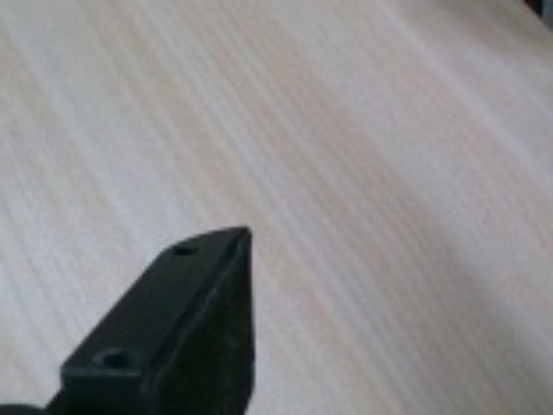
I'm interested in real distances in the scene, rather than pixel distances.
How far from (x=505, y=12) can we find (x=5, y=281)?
13.4cm

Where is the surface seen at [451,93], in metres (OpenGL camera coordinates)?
(0.041, 0.026, -0.176)

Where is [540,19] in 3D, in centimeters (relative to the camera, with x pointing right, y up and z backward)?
(6.1, 4.3, -17.1)

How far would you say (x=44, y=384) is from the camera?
7.09 inches

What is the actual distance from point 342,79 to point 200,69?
0.119 ft

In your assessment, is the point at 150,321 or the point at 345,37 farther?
the point at 345,37

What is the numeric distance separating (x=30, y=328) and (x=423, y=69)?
0.109m

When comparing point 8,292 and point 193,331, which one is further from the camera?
point 8,292

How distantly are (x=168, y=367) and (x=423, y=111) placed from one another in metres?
0.118

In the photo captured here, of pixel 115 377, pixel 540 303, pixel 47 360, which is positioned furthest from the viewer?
pixel 47 360

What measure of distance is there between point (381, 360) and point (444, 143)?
5.1 cm

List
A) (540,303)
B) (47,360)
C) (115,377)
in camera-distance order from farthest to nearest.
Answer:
(47,360) → (540,303) → (115,377)

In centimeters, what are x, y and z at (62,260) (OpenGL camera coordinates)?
(-4.9, -1.3, -18.9)

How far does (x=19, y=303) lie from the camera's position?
0.620ft

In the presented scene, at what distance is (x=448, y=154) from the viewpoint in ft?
0.564

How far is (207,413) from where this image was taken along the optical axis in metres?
0.086

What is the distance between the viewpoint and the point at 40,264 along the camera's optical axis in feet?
0.626

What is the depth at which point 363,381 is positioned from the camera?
0.527ft

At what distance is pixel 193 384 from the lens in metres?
0.081

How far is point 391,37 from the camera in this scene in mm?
185

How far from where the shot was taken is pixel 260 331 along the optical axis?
170mm

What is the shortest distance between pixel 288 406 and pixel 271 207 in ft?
0.147
